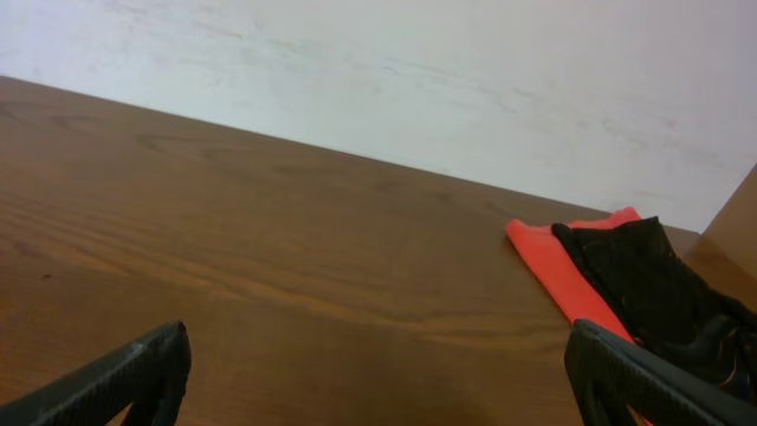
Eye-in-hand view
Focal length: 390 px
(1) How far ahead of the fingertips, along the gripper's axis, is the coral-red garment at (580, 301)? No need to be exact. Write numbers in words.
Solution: twenty-six centimetres
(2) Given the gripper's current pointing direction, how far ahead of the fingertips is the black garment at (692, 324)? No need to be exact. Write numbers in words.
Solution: twenty-two centimetres
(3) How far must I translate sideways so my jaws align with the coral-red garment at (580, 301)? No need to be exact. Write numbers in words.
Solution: right twenty-one centimetres
